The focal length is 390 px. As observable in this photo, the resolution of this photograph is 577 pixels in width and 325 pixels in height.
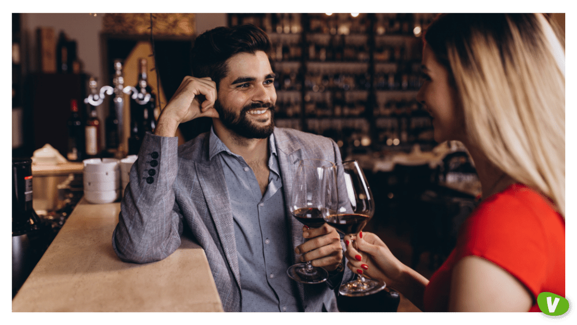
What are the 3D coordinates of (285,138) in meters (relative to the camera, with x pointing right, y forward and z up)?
(-0.01, 1.54, 0.10)

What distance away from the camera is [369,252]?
1.08m

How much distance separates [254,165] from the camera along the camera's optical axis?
4.93 ft

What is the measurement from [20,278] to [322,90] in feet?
15.6

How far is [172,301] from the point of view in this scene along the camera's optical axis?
0.80 m

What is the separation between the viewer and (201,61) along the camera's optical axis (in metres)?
1.53

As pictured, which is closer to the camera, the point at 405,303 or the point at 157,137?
the point at 157,137

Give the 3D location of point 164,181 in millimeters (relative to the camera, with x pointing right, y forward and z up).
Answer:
(-348, 1098, -53)

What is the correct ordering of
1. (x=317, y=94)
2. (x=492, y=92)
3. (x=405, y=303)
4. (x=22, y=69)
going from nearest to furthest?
(x=492, y=92) → (x=405, y=303) → (x=22, y=69) → (x=317, y=94)

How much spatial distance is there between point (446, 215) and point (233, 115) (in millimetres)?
2506

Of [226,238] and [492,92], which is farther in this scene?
[226,238]

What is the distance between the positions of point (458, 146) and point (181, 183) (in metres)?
4.15

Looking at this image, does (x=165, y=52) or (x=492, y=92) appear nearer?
(x=492, y=92)

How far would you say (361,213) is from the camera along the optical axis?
3.20ft

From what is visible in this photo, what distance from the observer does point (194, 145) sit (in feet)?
4.84

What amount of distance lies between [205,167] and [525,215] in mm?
987

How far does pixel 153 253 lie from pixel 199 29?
890 millimetres

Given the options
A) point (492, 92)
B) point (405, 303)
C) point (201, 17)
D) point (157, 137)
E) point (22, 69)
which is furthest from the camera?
point (22, 69)

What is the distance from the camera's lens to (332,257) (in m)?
1.11

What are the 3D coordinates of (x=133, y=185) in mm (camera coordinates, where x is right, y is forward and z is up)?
(-434, 1091, -64)

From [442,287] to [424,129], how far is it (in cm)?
525

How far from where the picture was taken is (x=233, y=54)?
1449 millimetres

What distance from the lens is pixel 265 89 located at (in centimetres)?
145
